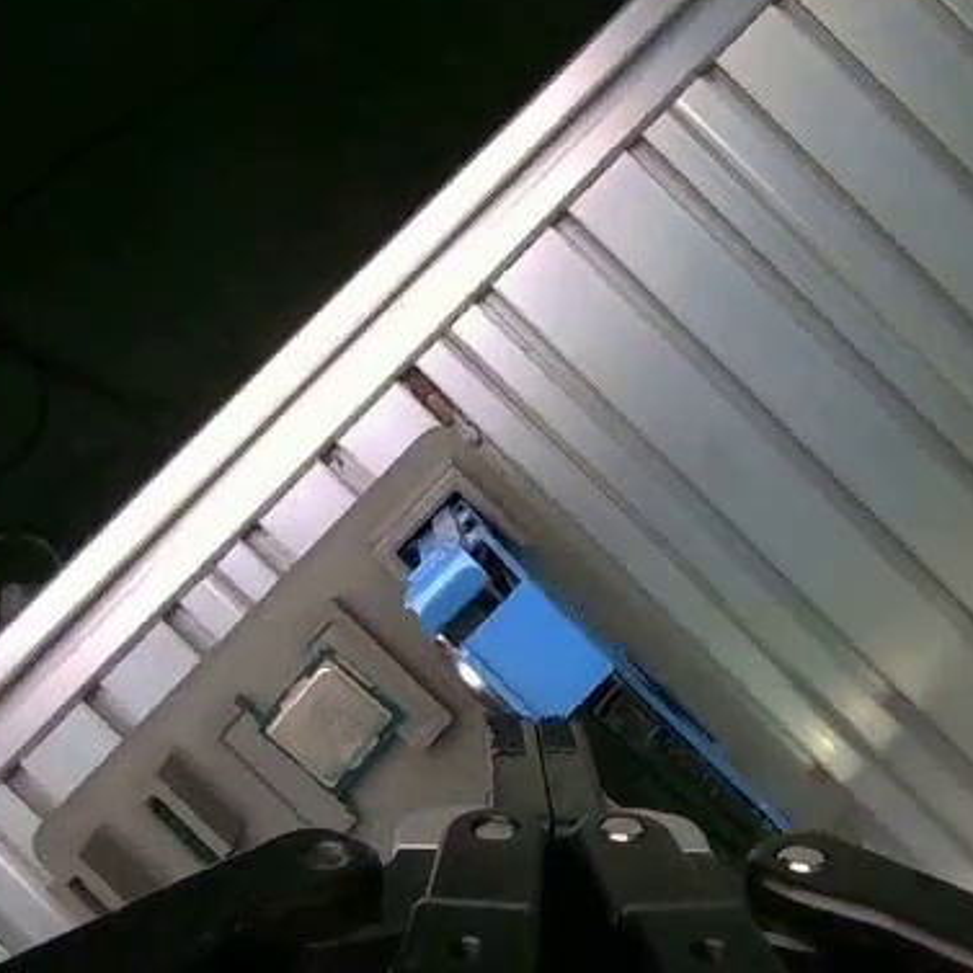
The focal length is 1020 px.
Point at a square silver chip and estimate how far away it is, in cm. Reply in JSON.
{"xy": [326, 721], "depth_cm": 34.6}
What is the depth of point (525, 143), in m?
0.37
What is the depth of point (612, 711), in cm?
21.4
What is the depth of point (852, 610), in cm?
37.5
